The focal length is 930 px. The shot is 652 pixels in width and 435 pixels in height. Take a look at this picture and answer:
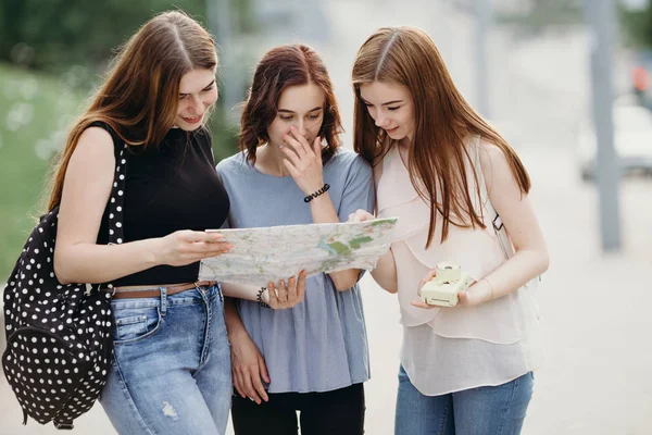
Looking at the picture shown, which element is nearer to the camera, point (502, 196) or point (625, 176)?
point (502, 196)

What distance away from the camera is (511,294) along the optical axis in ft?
9.99

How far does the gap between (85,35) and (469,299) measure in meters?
35.5

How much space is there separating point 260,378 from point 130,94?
1.04 meters

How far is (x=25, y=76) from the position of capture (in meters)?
19.4

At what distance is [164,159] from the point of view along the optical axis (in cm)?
293

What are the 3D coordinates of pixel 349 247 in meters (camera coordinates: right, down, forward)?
(0.07, 0.09, 2.75)

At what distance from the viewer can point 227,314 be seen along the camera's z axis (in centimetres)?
325

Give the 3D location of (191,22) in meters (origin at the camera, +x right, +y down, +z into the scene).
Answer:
(-0.43, -0.62, 2.97)

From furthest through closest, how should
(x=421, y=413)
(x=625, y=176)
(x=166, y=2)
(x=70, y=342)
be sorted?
(x=166, y=2), (x=625, y=176), (x=421, y=413), (x=70, y=342)

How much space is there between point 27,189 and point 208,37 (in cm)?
985

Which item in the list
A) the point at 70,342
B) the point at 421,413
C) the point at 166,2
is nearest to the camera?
the point at 70,342

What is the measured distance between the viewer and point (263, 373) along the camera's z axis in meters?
3.16

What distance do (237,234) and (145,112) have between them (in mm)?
533

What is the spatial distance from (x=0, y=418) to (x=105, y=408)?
347cm

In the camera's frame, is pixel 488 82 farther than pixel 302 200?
Yes

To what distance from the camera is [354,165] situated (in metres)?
3.22

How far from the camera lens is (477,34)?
22.0 meters

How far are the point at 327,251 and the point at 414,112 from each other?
22.8 inches

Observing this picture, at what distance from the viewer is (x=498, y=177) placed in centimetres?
297

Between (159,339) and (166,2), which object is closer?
(159,339)

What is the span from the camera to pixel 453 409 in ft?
10.3

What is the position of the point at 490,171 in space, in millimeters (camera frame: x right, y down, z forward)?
(527, -148, 2984)
